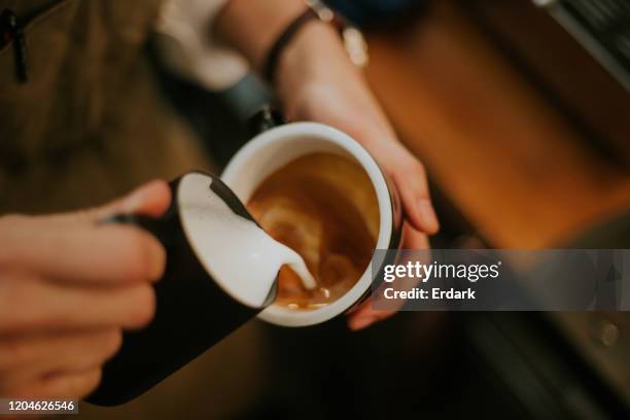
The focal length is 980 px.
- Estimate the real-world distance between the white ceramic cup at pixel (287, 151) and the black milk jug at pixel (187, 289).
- 11.8 cm.
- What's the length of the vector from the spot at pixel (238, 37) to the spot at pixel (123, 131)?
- 11.4 cm.
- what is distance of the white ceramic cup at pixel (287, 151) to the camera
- 47.5 cm.
